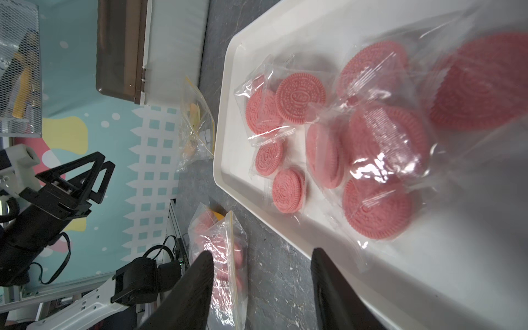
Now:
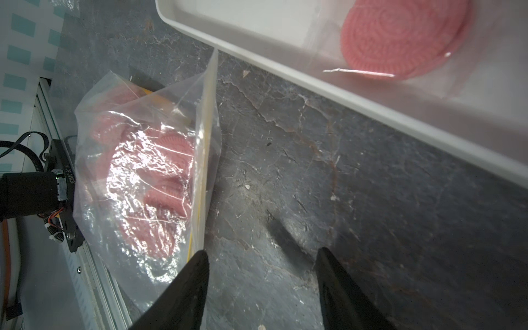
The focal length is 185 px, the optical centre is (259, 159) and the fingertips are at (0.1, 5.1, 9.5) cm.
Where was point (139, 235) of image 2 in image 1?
[215, 296]
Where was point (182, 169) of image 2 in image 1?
[226, 258]
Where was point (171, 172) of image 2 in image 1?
[223, 261]
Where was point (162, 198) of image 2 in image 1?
[222, 274]
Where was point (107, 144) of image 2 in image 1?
[200, 247]
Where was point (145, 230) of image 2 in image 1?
[217, 293]
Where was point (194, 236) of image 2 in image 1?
[237, 295]
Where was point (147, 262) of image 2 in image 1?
[219, 312]
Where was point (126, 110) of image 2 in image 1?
[206, 233]
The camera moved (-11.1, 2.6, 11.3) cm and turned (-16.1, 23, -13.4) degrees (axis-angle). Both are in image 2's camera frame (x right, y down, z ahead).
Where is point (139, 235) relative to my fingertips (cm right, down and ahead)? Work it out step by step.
Match in image 1: (215, 296)
Lens distortion: small
Corrected for the turn = (215, 296) rotated by (16.1, -23, 13.4) degrees = (109, 225)
Shift in x = 109 − 139 = -30 px
Pixels from centre = 109 − 259 = -150 px
Depth = (focal length × move right − pixels from centre × move ahead) ÷ shift = (185 × (-11.1) − (-150) × 11.3) ÷ (-30) = (-2053.5 − (-1695)) ÷ (-30) = -358.5 ÷ (-30) = 11.9 cm
Right of the camera ≈ -7.7 cm
Down from the camera ≈ 4.6 cm
From the fingertips = (right, down, depth) − fingertips = (-7.7, 4.6, 11.9) − (0.1, 5.1, 9.5) = (-7.8, -0.5, 2.4) cm
Between the fingers? no
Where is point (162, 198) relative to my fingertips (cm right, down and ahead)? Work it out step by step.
Match in image 1: (222, 274)
Lens distortion: small
Corrected for the turn = (222, 274) rotated by (16.1, -23, 13.4) degrees = (121, 205)
Shift in x = 121 − 162 = -41 px
Pixels from centre = 121 − 259 = -138 px
Depth = (focal length × move right − pixels from centre × move ahead) ÷ shift = (185 × (-11.1) − (-138) × 11.3) ÷ (-41) = (-2053.5 − (-1559.4)) ÷ (-41) = -494.1 ÷ (-41) = 12.1 cm
Right of the camera = (x − centre x) × depth ÷ focal length = (162 − 259) × 12.1 ÷ 185 = -6.3 cm
Down from the camera = (y − centre y) × depth ÷ focal length = (198 − 159) × 12.1 ÷ 185 = 2.6 cm
From the fingertips = (right, down, depth) − fingertips = (-6.3, 2.6, 12.1) − (0.1, 5.1, 9.5) = (-6.4, -2.5, 2.6) cm
Between the fingers? no
